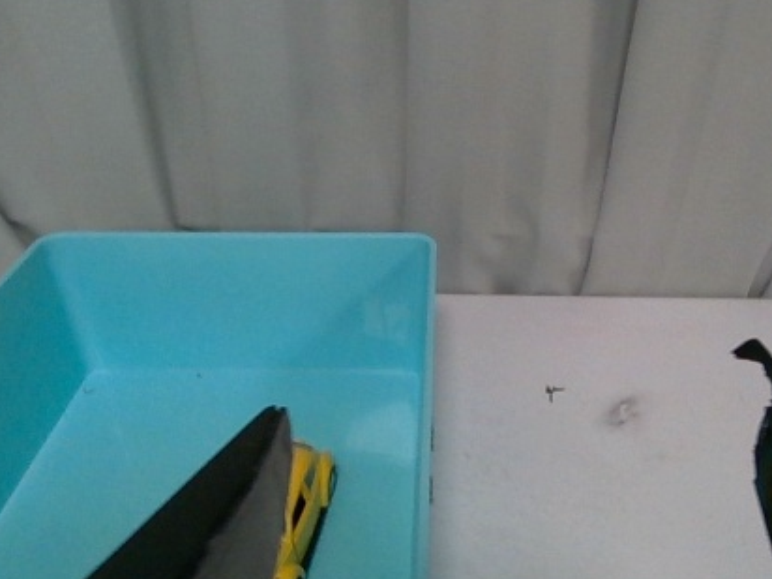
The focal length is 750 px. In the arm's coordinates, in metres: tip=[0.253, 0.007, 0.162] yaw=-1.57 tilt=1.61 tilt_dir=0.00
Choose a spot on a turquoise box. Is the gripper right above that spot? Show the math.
Turquoise box: at (385, 272)
Where the gripper would land: below the picture
Gap right in the picture ≈ -0.037 m
Gap up in the picture ≈ 0.322 m
Picture right, in the arm's axes = (cos(yaw), sin(yaw)) = (cos(-1.57), sin(-1.57)) = (0.001, -1.000)
Picture up, in the arm's axes = (-sin(yaw), cos(yaw)) = (1.000, 0.001)
Move = gap right × picture right + gap up × picture up = -0.037 × (0.001, -1.000) + 0.322 × (1.000, 0.001) = (0.322, 0.037) m
Target = tip + move = (0.253, 0.007) + (0.322, 0.037) = (0.575, 0.044) m
Distance to move = √(0.322² + 0.037²) = 0.324 m
Lined up (within 0.02 m)? 0.324 ≥ 0.02, so no
